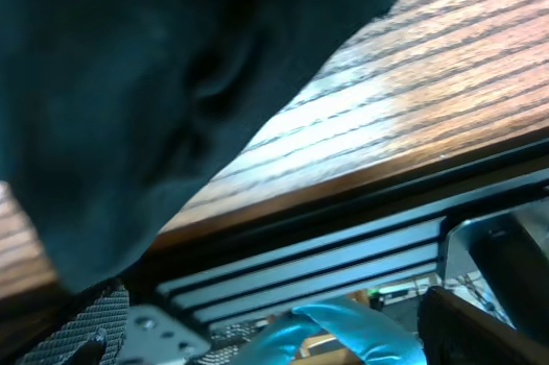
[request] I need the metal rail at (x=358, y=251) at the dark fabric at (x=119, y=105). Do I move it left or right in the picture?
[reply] left
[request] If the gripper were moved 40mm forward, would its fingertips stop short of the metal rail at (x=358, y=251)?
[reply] Yes
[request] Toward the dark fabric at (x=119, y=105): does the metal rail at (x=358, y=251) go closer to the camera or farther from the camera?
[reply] closer
